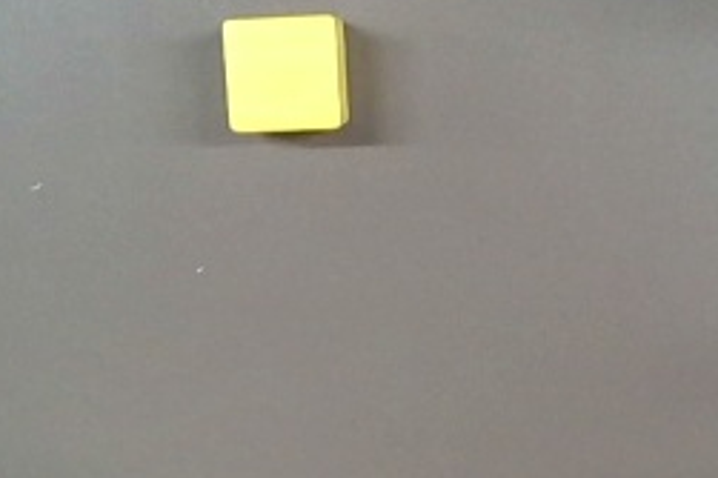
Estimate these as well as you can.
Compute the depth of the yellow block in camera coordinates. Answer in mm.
The depth is 487 mm.
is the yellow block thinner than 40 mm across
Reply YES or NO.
NO
